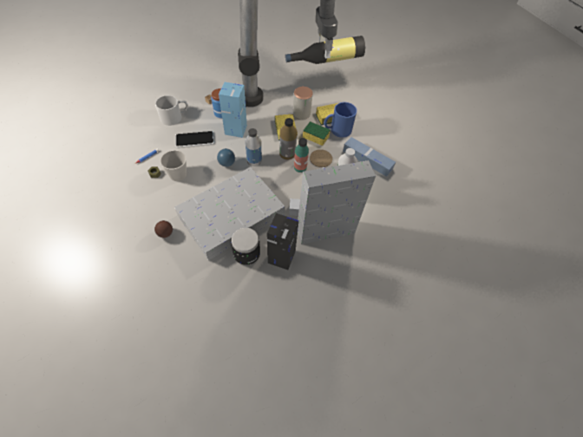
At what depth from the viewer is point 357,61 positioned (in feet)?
5.783

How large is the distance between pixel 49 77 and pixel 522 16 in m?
2.349

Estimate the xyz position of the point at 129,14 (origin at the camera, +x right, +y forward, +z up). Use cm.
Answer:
(-82.1, 190.2, 103.6)

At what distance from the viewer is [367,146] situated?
1424 mm

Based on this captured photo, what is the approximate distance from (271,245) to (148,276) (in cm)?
39.7

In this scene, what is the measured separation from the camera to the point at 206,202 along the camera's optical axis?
4.067 feet

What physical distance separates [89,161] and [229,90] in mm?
581

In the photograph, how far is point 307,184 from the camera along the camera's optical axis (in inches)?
38.67

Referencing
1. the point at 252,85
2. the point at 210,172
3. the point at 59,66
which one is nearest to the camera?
the point at 210,172

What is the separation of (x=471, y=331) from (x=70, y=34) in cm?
210.6

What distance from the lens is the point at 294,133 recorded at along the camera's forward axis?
133.0 cm

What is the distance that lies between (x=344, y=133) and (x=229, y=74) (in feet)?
1.999

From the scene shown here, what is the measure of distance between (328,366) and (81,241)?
861 millimetres

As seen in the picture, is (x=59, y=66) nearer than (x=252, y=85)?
No

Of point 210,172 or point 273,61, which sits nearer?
point 210,172

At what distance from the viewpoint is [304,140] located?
1292mm

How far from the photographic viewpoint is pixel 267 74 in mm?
1691

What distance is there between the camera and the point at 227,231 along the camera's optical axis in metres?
1.183

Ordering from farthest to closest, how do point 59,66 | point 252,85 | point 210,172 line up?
point 59,66, point 252,85, point 210,172

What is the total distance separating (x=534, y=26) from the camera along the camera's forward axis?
198.0cm

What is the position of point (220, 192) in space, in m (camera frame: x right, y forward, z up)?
(-0.237, 1.263, 0.086)

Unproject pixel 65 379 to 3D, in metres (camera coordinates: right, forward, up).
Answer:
(-0.596, 0.986, -0.424)
